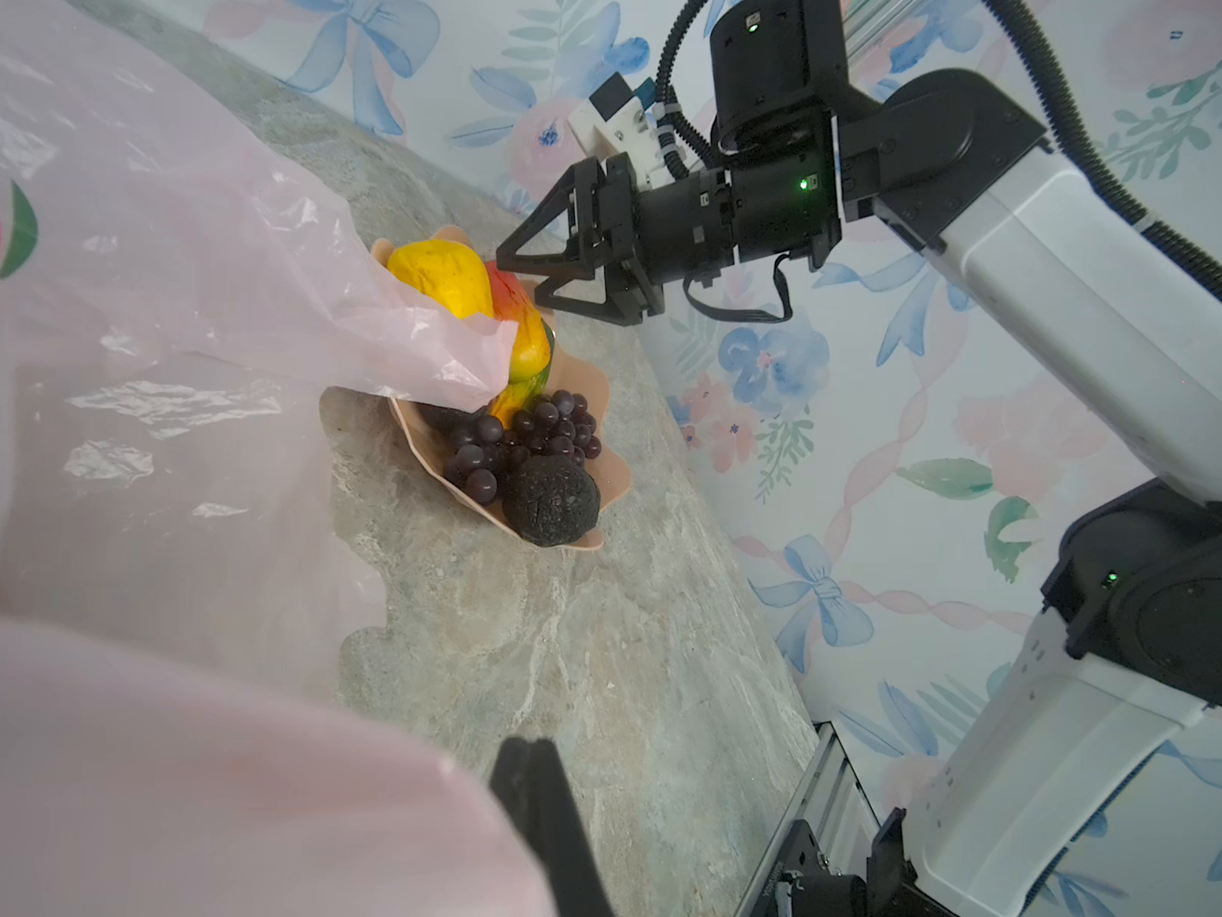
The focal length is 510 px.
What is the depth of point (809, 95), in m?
0.284
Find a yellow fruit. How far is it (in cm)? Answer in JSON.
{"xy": [436, 265], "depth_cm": 31.8}
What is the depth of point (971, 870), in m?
0.338
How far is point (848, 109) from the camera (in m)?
0.280
